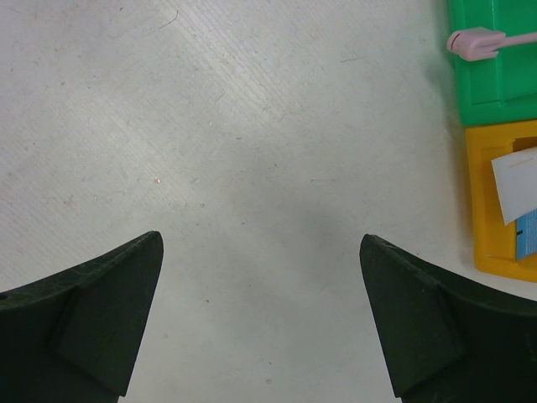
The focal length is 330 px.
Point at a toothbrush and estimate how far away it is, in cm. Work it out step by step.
Pixel: (476, 44)
Edges: (490, 30), (494, 57)
Span in the image = √((494 − 490)² + (57 − 30)²) = 27 px
Real span ≈ 1.7 cm
Distance from the camera = focal length × real span ÷ span in the image = 330 × 1.7 ÷ 27 = 20.8 cm
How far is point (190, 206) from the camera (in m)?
0.283
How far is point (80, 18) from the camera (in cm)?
25.2
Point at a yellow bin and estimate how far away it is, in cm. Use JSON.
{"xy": [489, 142], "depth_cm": 23.7}
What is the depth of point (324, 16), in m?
0.257
